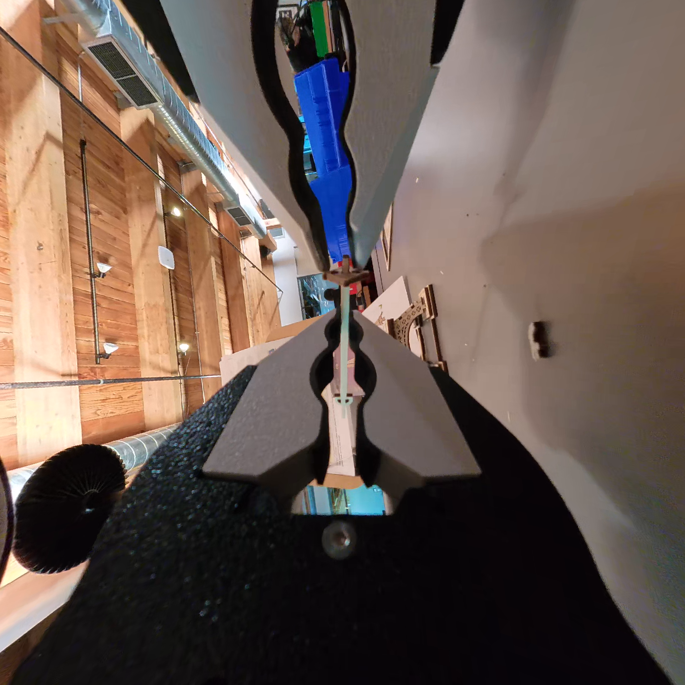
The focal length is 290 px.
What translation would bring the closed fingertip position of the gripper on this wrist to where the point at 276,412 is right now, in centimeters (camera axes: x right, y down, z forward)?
(-1.8, 3.4, -7.3)

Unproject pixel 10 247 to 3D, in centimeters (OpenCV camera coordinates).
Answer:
(-263.9, -75.7, 228.7)

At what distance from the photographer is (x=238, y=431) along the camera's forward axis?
0.074 m

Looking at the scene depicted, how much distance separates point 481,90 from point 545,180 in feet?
0.178

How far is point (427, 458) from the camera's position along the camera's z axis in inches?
2.67

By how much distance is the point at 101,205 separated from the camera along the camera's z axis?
3256mm

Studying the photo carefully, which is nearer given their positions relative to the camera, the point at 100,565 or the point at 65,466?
the point at 100,565

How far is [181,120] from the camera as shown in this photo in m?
3.641

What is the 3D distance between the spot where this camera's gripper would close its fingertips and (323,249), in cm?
4.8

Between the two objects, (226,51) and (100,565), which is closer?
(100,565)

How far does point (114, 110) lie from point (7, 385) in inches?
153.81

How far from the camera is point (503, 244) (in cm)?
10.8

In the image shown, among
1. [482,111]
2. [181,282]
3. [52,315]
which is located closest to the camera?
[482,111]

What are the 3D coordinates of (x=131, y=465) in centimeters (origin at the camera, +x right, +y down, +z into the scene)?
(-159.5, 93.3, 217.6)

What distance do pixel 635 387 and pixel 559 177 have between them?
5.5cm

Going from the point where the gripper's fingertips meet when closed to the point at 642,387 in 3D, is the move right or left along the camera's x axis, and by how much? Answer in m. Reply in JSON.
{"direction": "right", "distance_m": 0.065}

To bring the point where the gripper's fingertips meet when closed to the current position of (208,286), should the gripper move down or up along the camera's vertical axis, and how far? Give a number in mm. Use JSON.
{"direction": "up", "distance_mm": 923}

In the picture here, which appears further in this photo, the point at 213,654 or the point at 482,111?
the point at 482,111

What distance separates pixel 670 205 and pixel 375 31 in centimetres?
7.1

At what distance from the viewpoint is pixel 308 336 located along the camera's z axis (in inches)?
4.39

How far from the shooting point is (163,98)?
3261 millimetres

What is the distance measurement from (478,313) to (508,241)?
0.043m

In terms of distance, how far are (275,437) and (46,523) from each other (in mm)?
1377

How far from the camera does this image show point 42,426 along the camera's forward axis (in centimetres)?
214.1

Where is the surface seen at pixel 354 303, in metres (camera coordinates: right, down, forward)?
(0.098, -0.315, 2.295)

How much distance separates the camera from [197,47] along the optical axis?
0.071 meters

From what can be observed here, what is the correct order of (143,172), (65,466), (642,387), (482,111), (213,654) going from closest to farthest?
(213,654) → (642,387) → (482,111) → (65,466) → (143,172)
